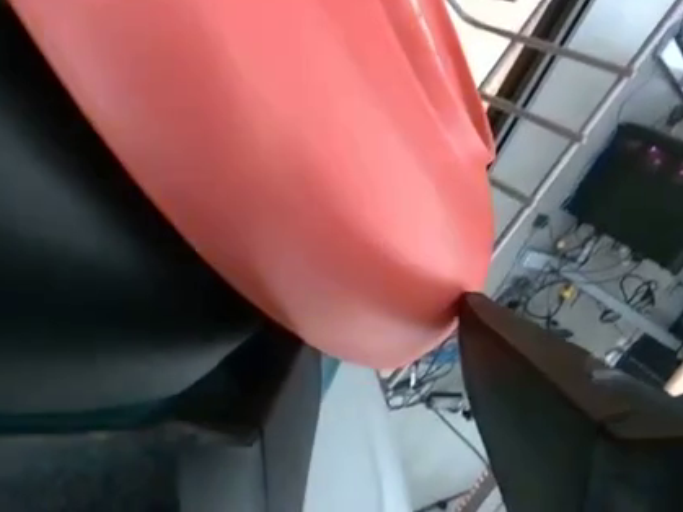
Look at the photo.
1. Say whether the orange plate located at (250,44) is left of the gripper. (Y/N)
Y
